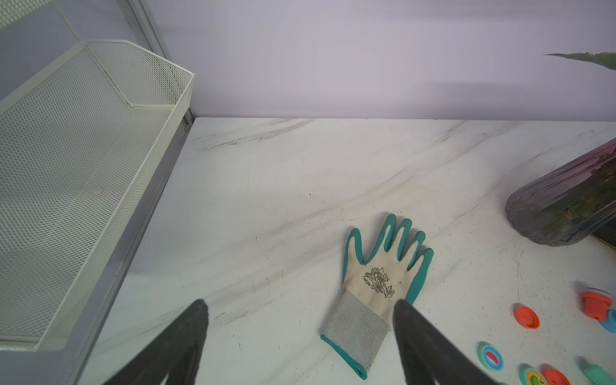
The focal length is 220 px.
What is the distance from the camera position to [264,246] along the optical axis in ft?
1.22

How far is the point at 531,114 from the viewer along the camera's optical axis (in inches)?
21.57

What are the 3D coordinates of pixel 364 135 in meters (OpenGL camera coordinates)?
(0.146, 0.121, -0.517)

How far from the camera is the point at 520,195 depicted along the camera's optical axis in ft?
1.22

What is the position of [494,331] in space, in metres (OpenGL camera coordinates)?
(0.266, -0.185, -0.300)

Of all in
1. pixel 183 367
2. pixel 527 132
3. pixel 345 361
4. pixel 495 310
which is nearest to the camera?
pixel 183 367

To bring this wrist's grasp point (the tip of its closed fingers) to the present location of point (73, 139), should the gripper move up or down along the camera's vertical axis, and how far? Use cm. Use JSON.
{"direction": "up", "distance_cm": 11.0}

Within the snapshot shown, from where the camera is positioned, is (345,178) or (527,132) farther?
(527,132)

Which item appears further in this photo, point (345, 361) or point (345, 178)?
point (345, 178)

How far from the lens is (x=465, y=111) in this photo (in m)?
0.55

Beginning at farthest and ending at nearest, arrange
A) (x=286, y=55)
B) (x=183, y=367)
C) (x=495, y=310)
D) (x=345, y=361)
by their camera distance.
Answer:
(x=286, y=55), (x=495, y=310), (x=345, y=361), (x=183, y=367)

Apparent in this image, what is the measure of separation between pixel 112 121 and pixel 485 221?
642 millimetres

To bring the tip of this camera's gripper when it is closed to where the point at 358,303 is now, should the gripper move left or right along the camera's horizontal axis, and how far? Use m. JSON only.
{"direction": "right", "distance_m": 0.080}

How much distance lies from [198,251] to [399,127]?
50.8 centimetres

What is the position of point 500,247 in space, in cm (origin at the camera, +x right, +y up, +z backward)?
(33.4, -9.1, -36.5)

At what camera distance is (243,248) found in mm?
369

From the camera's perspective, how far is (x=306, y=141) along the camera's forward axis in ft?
1.66

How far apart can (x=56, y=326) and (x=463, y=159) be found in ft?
2.09

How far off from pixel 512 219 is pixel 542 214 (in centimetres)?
4.1

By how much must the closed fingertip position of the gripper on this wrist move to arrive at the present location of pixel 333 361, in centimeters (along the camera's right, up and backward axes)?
(4.0, -16.0, -18.9)

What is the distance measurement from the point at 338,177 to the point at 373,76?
0.24 metres

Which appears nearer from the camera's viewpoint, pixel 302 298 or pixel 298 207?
pixel 302 298

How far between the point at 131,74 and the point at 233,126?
232 mm

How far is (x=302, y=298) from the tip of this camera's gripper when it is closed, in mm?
252

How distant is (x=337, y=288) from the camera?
1.088ft

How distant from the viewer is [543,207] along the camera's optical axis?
33.9 centimetres

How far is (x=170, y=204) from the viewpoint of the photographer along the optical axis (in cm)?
41.8
